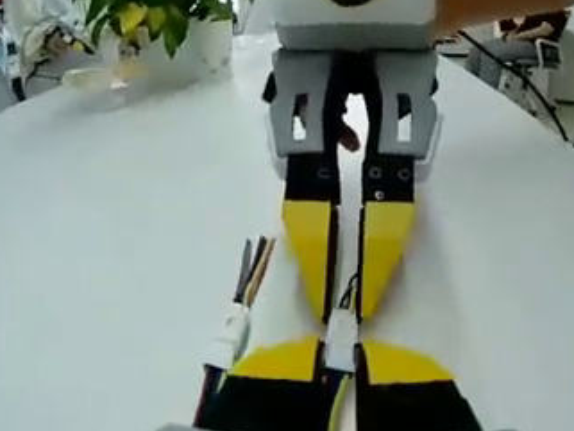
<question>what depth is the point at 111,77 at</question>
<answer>23.8 inches</answer>
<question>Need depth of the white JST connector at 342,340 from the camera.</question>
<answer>5.1 inches</answer>
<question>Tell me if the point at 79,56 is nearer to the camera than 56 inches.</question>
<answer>yep</answer>
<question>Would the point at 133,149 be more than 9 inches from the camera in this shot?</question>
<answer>yep</answer>
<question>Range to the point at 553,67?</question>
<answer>86.0 inches</answer>
